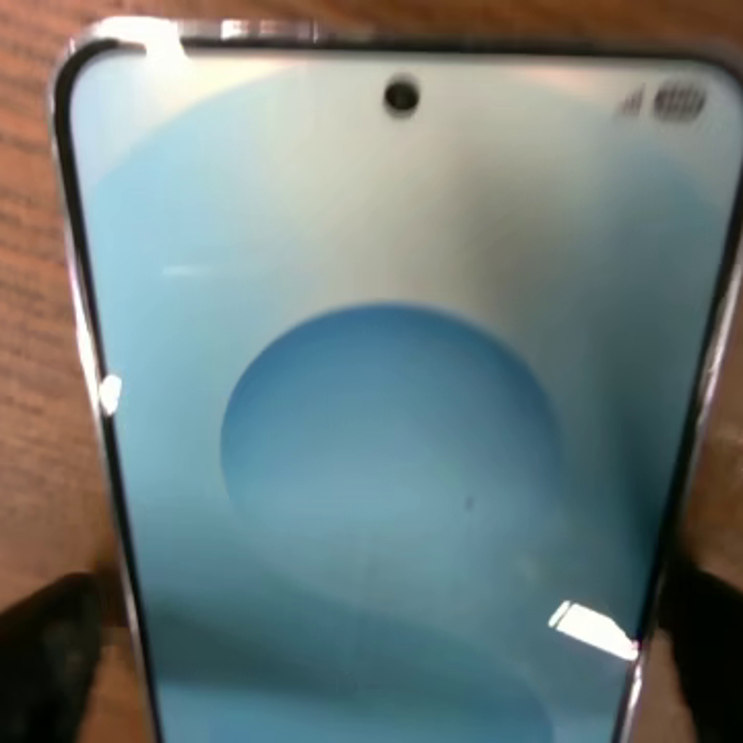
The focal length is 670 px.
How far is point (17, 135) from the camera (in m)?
0.08
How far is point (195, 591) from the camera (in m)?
0.10
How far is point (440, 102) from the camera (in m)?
0.07
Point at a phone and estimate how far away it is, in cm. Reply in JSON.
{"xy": [409, 230], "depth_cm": 7.5}
